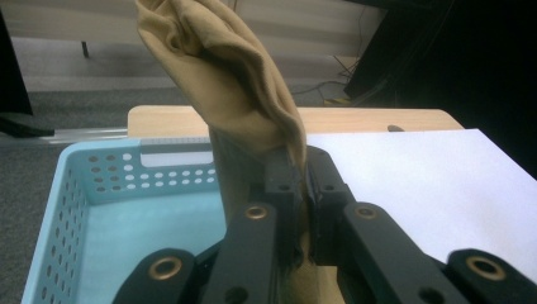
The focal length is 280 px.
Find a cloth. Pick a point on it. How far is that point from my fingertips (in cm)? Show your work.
Where the fingertips would meet: at (292, 170), depth ≈ 11.4 cm
Cloth: at (212, 53), depth ≈ 10.0 cm
Ahead = object depth - fingertip depth = 10.0 - 11.4 = -1.4 cm
Right of the fingertips ≈ -3.0 cm
Down from the fingertips ≈ -4.3 cm
Straight-line distance = √(ahead² + right² + down²) = √((-1.4)² + (-3.0)² + (-4.3)²) = 5.4 cm
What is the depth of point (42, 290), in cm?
18.5
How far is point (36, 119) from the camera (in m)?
1.12
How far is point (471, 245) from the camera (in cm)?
41.8
